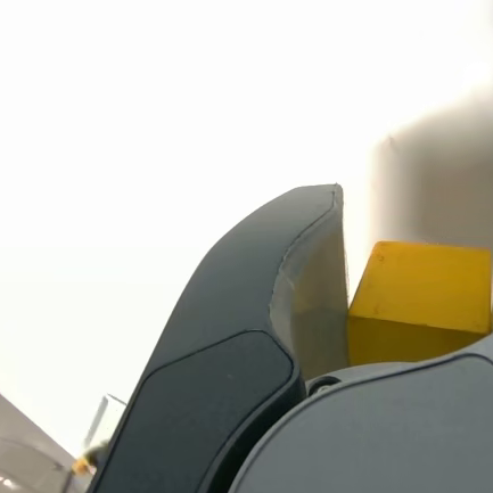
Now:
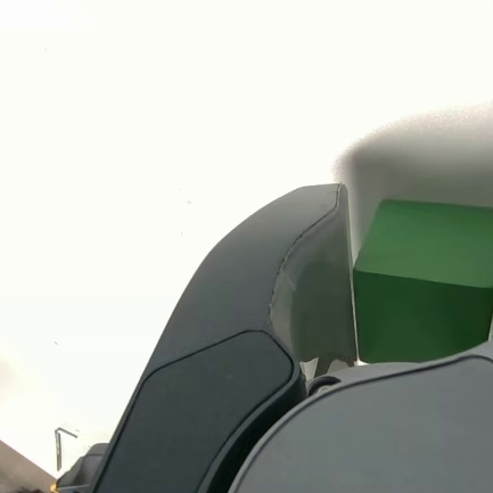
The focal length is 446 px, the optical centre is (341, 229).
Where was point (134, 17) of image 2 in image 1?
out of view
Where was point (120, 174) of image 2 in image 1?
[324, 109]
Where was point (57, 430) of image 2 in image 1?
[105, 397]
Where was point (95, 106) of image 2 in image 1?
[329, 37]
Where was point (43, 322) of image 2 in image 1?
[149, 271]
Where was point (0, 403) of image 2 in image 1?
[45, 366]
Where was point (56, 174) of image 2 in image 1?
[247, 106]
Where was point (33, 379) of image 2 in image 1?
[103, 337]
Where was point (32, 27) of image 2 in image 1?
out of view
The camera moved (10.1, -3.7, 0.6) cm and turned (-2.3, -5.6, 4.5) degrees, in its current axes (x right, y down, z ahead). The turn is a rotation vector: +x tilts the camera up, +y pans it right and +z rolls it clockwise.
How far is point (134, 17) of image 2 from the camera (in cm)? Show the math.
Same point in image 1: out of view, so can't triangulate
Estimated depth ≈ 14.4 cm
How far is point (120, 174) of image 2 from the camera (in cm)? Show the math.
Same point in image 1: (324, 109)
Lens distortion: small
Without the rotation = (324, 109) rotated by (2.3, 5.6, -4.5) degrees = (357, 90)
Parallax in x = 357 - 120 = 237 px
Pixels from centre = 357 - 341 = 16 px
Depth = (focal length · move right - pixels from centre · move ahead) / parallax = (446 · 10.1 - 16 · 0.6) / 237 = (4504.6 - 9.6) / 237 = 4495 / 237 = 19.0 cm
